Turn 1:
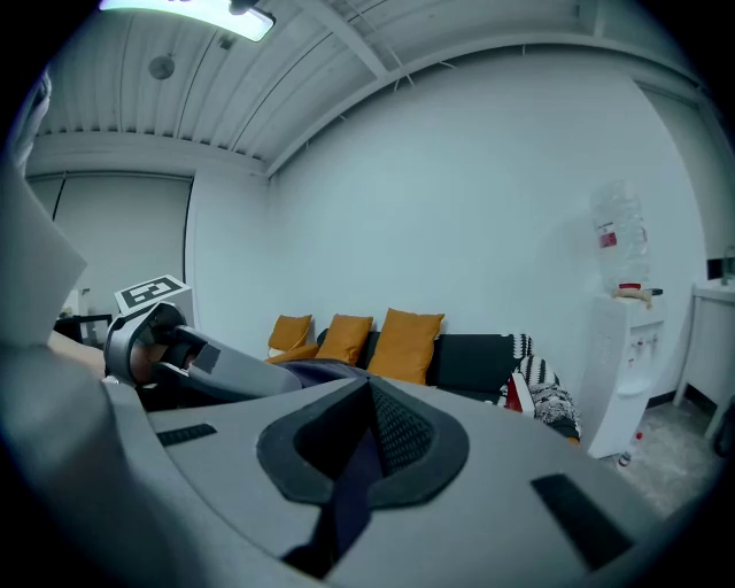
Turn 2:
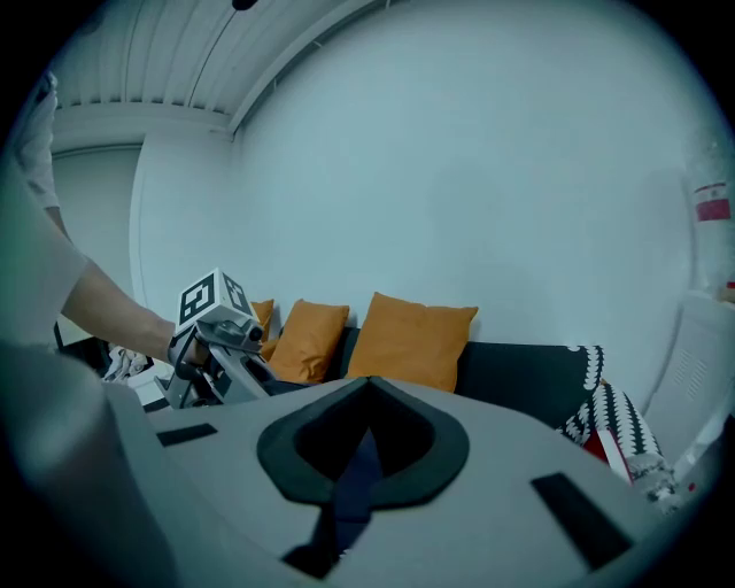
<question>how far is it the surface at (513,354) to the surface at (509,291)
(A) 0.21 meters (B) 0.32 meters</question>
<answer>(A) 0.21 meters</answer>
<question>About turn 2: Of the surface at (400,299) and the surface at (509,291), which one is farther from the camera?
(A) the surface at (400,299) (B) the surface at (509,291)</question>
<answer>(A) the surface at (400,299)</answer>
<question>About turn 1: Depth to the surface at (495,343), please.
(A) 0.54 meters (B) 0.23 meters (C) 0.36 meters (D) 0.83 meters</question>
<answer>(D) 0.83 meters</answer>
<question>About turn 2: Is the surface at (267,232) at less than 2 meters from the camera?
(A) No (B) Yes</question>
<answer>(B) Yes</answer>
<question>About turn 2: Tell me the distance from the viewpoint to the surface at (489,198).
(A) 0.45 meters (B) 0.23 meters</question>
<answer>(A) 0.45 meters</answer>
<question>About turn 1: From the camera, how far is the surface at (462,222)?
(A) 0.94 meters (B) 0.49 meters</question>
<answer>(A) 0.94 meters</answer>
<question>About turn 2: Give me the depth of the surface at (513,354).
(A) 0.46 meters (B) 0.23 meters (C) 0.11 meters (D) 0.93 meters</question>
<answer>(A) 0.46 meters</answer>
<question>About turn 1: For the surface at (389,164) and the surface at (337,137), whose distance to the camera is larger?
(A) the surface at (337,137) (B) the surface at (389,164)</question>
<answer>(A) the surface at (337,137)</answer>
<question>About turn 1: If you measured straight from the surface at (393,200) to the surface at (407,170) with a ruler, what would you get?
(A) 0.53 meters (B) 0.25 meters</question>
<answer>(B) 0.25 meters</answer>
